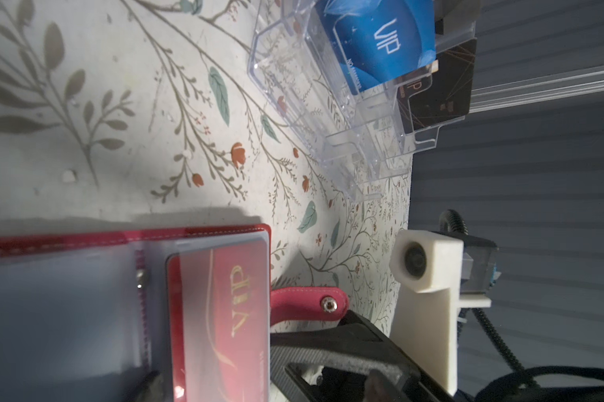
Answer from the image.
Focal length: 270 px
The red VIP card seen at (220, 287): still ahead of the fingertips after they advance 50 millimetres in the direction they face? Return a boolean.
False
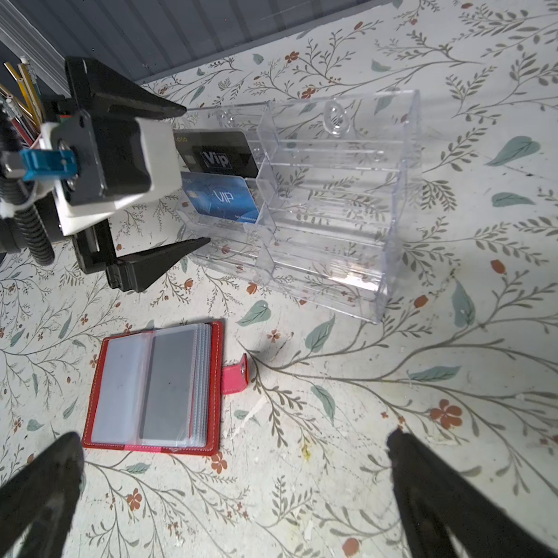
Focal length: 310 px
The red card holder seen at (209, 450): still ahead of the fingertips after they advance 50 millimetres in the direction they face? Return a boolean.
True
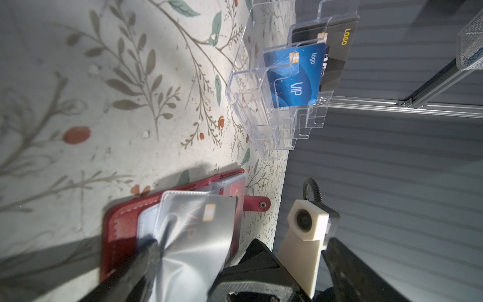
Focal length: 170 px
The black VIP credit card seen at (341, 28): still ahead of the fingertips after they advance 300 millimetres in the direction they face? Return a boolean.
False
